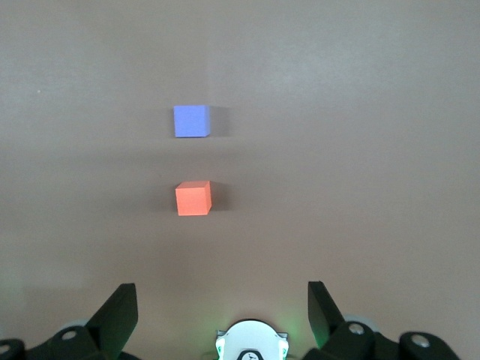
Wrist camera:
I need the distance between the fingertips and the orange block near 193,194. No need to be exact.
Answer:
Around 448 mm, I'd say.
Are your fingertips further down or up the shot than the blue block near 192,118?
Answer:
The fingertips are further down in the shot.
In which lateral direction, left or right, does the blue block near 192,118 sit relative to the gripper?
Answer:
Hmm, left.
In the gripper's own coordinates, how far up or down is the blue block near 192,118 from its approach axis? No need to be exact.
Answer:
A correction of 135 mm up.
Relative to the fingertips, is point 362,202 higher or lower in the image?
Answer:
In the image, point 362,202 appears higher than the fingertips.
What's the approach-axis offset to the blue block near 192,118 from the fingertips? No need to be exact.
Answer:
418 mm forward.
